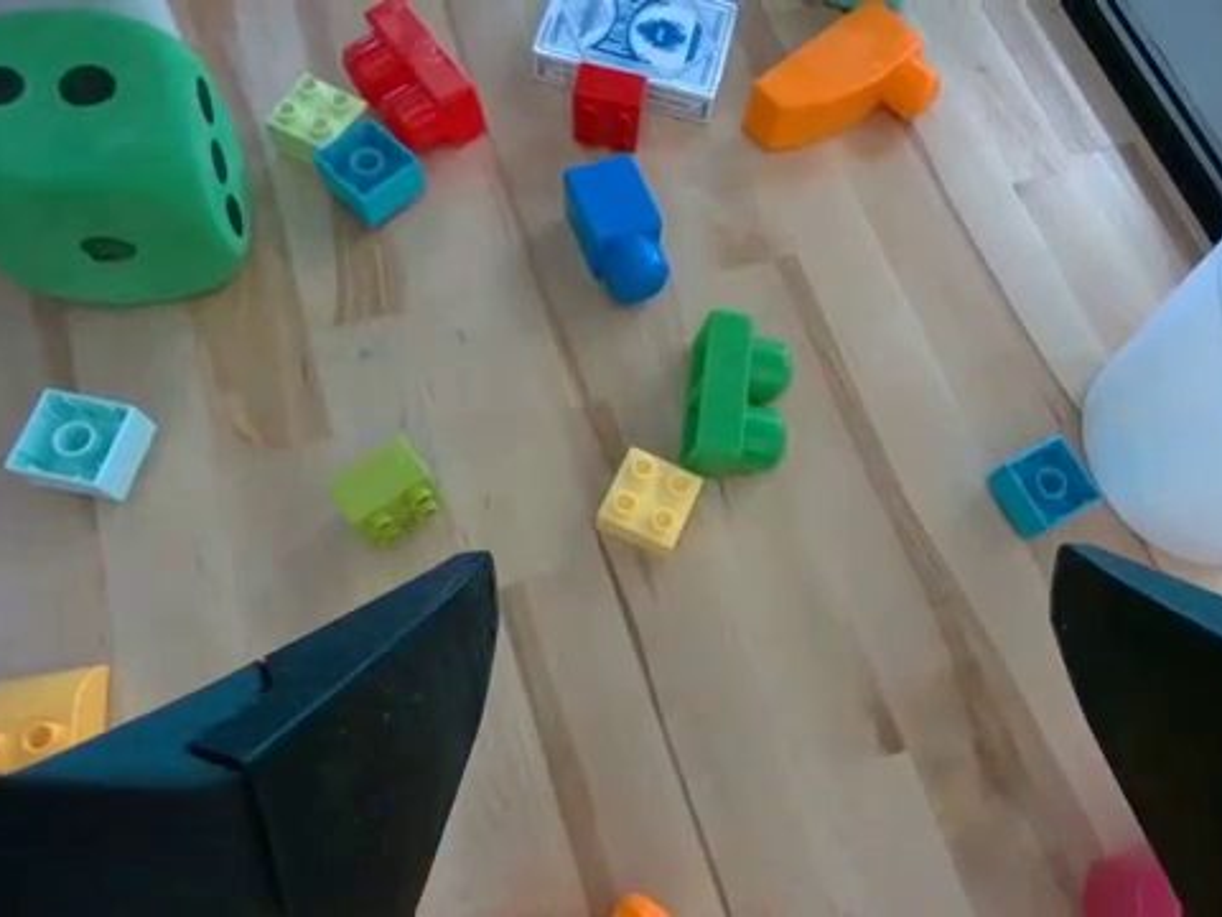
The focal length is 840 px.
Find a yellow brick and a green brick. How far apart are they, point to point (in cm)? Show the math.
Yellow brick: at (647, 500), depth ≈ 32.3 cm
Green brick: at (731, 396), depth ≈ 33.2 cm
Gap in the image plane ≈ 5.2 cm
Depth gap = 33.2 - 32.3 = 0.9 cm
Distance = √(gap in the image plane² + depth gap²) = √(5.2² + 0.9²) = 5.3 cm
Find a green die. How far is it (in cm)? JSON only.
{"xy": [80, 154], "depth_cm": 27.7}
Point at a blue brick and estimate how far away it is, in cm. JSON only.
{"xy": [612, 222], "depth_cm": 35.3}
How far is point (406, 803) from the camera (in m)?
0.08
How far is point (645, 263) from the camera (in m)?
0.35
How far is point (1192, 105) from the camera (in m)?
0.46
